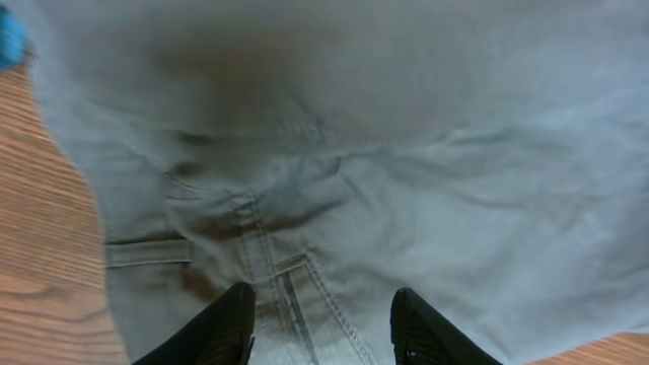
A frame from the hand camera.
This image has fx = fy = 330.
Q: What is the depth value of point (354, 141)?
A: 20.2cm
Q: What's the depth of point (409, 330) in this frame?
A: 7.9cm
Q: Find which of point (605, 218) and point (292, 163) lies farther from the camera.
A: point (605, 218)
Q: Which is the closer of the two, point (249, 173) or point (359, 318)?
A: point (249, 173)
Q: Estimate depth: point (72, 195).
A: 19.5cm
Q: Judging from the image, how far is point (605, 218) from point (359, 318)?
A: 19.7cm
